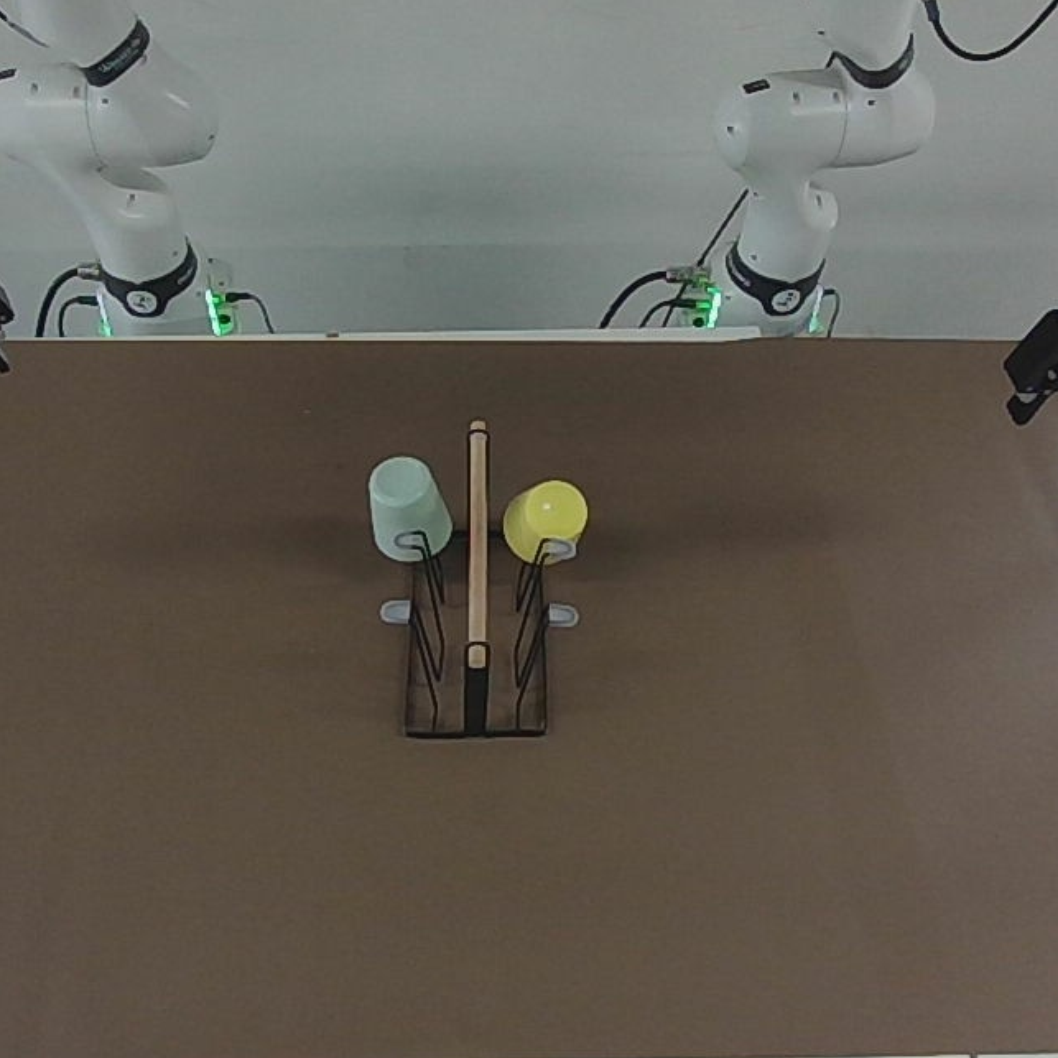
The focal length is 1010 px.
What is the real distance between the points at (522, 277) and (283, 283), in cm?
46.1
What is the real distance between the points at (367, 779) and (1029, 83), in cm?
160.8
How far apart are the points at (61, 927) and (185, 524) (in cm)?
41.7
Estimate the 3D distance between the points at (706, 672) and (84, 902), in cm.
60.0
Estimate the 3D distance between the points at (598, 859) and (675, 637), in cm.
24.3
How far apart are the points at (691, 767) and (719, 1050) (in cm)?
23.6
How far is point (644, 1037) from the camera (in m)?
0.796
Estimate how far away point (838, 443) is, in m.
1.158
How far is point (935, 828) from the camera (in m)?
0.896
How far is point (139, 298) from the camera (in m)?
1.281
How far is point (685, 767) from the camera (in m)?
0.930
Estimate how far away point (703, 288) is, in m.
1.427
